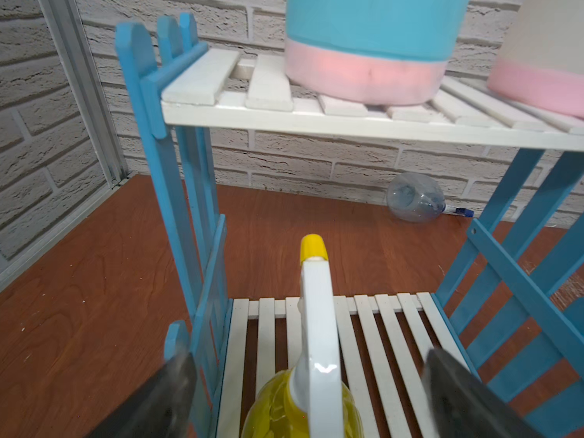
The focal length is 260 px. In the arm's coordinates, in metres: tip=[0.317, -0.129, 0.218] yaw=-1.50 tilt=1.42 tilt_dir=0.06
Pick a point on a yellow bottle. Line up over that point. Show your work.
Yellow bottle: at (319, 414)
Where the gripper would land: (308, 380)
Offset right in the picture ≈ 0.005 m
Offset up in the picture ≈ -0.008 m
Picture right, in the arm's axes = (cos(yaw), sin(yaw)) = (cos(-1.50), sin(-1.50)) = (0.071, -0.997)
Picture up, in the arm's axes = (-sin(yaw), cos(yaw)) = (0.997, 0.071)
Move = offset right · picture right + offset up · picture up = 0.005 · (0.071, -0.997) + (-0.008) · (0.997, 0.071) = (-0.008, -0.006) m
Target = tip + move = (0.317, -0.129) + (-0.008, -0.006) = (0.309, -0.135) m
Length of the move = √((-0.008)² + (-0.006)²) = 0.010 m
Already lined up (within 0.02 m)? 0.010 < 0.02, so yes
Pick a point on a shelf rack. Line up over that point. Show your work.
Shelf rack: at (179, 97)
Where the gripper would land: (308, 380)
Offset right in the picture ≈ -0.060 m
Offset up in the picture ≈ 0.058 m
Picture right, in the arm's axes = (cos(yaw), sin(yaw)) = (cos(-1.50), sin(-1.50)) = (0.071, -0.997)
Picture up, in the arm's axes = (-sin(yaw), cos(yaw)) = (0.997, 0.071)
Move = offset right · picture right + offset up · picture up = -0.060 · (0.071, -0.997) + 0.058 · (0.997, 0.071) = (0.054, 0.064) m
Target = tip + move = (0.317, -0.129) + (0.054, 0.064) = (0.371, -0.065) m
Length of the move = √(0.054² + 0.064²) = 0.084 m
Already lined up (within 0.02 m)? 0.084 ≥ 0.02, so no
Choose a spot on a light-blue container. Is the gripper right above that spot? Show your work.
Light-blue container: at (374, 26)
Where the gripper would land: (308, 380)
Offset right in the picture ≈ 0.011 m
Offset up in the picture ≈ 0.069 m
Picture right, in the arm's axes = (cos(yaw), sin(yaw)) = (cos(-1.50), sin(-1.50)) = (0.071, -0.997)
Picture up, in the arm's axes = (-sin(yaw), cos(yaw)) = (0.997, 0.071)
Move = offset right · picture right + offset up · picture up = 0.011 · (0.071, -0.997) + 0.069 · (0.997, 0.071) = (0.070, -0.006) m
Target = tip + move = (0.317, -0.129) + (0.070, -0.006) = (0.387, -0.135) m
Length of the move = √(0.070² + (-0.006)²) = 0.070 m
Lined up (within 0.02 m)? 0.070 ≥ 0.02, so no
